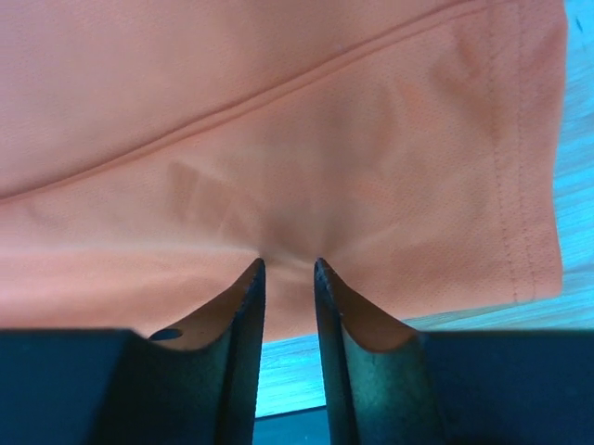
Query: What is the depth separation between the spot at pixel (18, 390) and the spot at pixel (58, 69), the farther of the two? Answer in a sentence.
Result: Relative to the camera, the spot at pixel (58, 69) is deeper than the spot at pixel (18, 390) by 7.9 centimetres.
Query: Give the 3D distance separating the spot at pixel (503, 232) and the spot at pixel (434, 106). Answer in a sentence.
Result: From the spot at pixel (503, 232) to the spot at pixel (434, 106) it is 6.3 centimetres.
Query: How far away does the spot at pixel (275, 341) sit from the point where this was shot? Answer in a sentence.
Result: As far as I can tell, the spot at pixel (275, 341) is 18.9 centimetres from the camera.
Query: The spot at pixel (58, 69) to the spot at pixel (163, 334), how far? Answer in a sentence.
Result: A straight line from the spot at pixel (58, 69) to the spot at pixel (163, 334) would be 9.1 centimetres long.
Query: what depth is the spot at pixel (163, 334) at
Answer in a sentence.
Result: The range from the camera to the spot at pixel (163, 334) is 7.6 centimetres.
